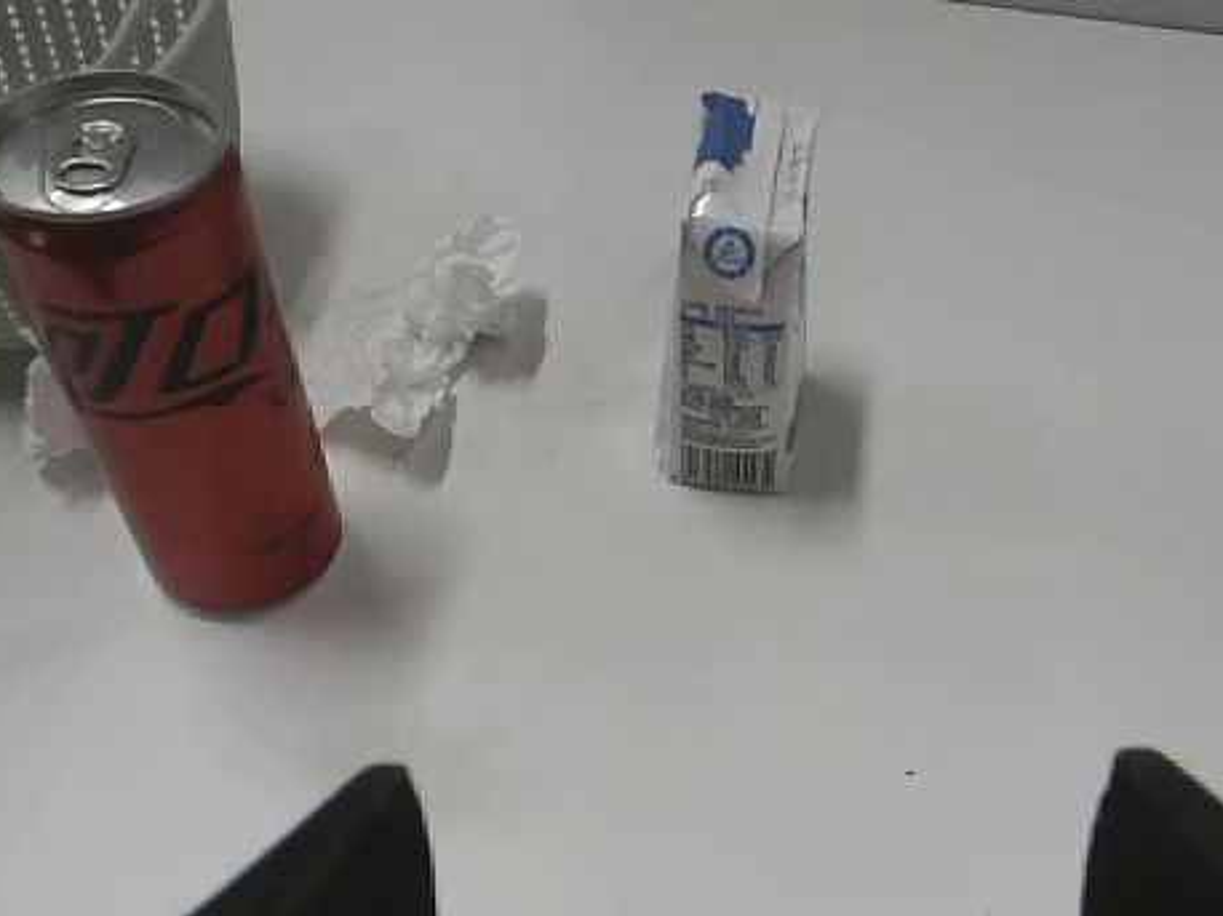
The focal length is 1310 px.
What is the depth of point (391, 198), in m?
0.50
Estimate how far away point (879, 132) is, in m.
0.56
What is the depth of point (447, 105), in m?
0.54
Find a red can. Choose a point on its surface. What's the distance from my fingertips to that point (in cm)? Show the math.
Where the fingertips would meet: at (770, 867), depth ≈ 12.1 cm
Red can: at (110, 174), depth ≈ 27.7 cm
Ahead = object depth - fingertip depth = 27.7 - 12.1 = 15.6 cm
Right of the fingertips ≈ -13.9 cm
Down from the fingertips ≈ -11.3 cm
Straight-line distance = sqrt(ahead^2 + right^2 + down^2) = sqrt(15.6^2 + (-13.9)^2 + (-11.3)^2) = 23.8 cm
